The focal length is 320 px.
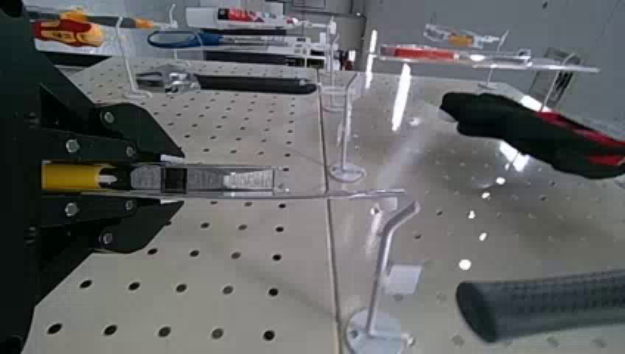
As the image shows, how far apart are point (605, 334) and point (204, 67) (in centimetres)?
62.8

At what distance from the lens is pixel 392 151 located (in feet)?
1.219

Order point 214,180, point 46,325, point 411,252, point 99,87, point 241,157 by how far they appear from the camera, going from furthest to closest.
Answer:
point 99,87 > point 241,157 > point 411,252 > point 46,325 > point 214,180

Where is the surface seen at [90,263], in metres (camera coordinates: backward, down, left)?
(-0.209, 0.056, 0.148)

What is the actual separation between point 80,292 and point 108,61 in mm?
544

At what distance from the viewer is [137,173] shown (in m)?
0.113

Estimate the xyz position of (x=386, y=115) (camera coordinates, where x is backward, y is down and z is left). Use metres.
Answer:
(-0.459, -0.091, -0.105)

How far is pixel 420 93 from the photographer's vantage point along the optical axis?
554mm

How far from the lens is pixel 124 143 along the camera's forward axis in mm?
110

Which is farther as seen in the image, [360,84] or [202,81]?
[360,84]

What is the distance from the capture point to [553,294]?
4.91 inches

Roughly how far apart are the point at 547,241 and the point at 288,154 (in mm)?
252

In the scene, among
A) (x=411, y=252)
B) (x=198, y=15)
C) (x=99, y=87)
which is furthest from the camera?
(x=198, y=15)

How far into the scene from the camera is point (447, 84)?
2.006 feet

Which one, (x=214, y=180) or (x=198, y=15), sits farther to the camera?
(x=198, y=15)

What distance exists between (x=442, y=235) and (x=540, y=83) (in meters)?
2.006

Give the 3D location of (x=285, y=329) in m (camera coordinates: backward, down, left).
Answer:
(-0.184, 0.087, 0.017)

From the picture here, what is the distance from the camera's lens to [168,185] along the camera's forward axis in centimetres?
11.6

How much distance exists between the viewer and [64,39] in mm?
392

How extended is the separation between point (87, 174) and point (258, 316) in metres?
0.125

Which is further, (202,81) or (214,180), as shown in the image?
(202,81)

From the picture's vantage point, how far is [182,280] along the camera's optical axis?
204mm

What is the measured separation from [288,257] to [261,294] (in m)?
0.035
